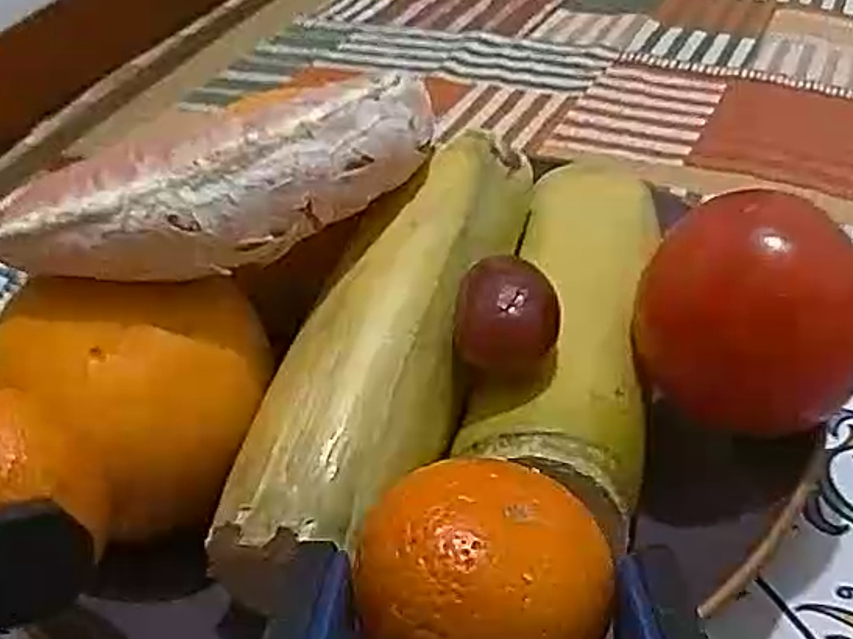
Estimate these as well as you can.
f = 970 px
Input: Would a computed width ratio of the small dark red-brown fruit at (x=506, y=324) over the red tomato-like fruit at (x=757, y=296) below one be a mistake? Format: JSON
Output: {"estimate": "no"}
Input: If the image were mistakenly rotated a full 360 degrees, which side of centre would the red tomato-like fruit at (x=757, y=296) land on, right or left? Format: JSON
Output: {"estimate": "right"}
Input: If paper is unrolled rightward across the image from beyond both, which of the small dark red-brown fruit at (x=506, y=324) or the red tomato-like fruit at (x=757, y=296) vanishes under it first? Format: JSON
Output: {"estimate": "the small dark red-brown fruit"}
